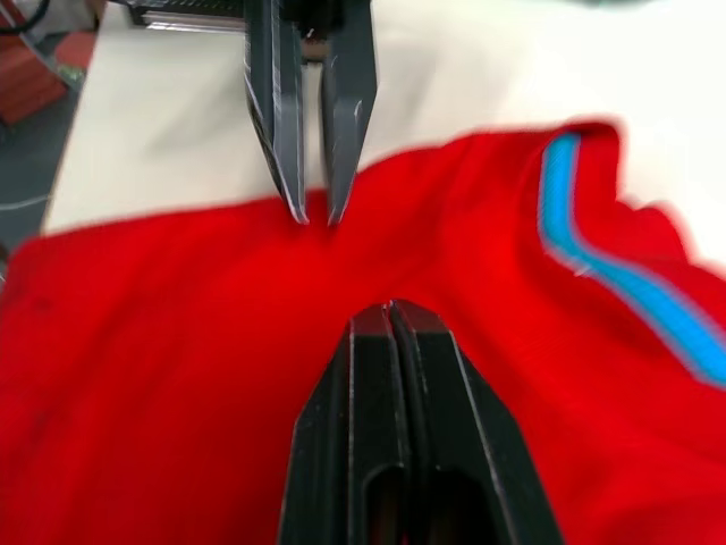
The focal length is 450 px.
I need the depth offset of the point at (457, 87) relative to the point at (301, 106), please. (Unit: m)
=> 0.071
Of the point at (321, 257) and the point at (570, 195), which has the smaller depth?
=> point at (321, 257)
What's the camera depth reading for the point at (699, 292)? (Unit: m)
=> 0.125
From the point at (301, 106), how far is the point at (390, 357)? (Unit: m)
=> 0.088
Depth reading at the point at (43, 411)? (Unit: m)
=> 0.104
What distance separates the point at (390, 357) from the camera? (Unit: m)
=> 0.068
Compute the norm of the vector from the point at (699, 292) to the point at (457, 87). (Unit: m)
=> 0.128
